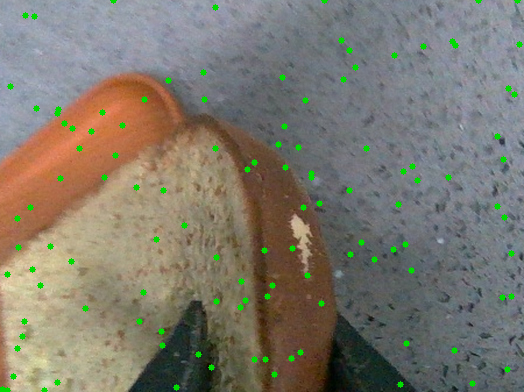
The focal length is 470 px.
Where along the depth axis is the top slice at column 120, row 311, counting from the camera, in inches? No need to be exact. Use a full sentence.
From where the picture was taken, the top slice at column 120, row 311 is about 5 inches away.
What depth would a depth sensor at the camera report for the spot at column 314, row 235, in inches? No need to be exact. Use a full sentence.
The z-distance from the camera to the spot at column 314, row 235 is 3 inches.
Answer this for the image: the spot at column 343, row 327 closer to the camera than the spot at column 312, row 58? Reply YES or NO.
YES
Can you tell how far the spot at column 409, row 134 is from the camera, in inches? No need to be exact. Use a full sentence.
The distance from the camera to the spot at column 409, row 134 is 6 inches.
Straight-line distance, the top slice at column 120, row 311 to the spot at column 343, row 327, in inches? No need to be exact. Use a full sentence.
The 3D distance between the top slice at column 120, row 311 and the spot at column 343, row 327 comes to 3 inches.
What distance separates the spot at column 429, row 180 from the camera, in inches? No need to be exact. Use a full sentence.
In this image, the depth of the spot at column 429, row 180 is roughly 5 inches.
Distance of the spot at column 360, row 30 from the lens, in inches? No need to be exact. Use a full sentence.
The depth of the spot at column 360, row 30 is 6 inches.
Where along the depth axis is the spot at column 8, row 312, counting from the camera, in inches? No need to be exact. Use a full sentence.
From the viewpoint of this photo, the spot at column 8, row 312 is 7 inches away.
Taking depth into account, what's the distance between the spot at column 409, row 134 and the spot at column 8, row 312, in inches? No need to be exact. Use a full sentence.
Measured in 3D, the distance from the spot at column 409, row 134 to the spot at column 8, row 312 is 6 inches.
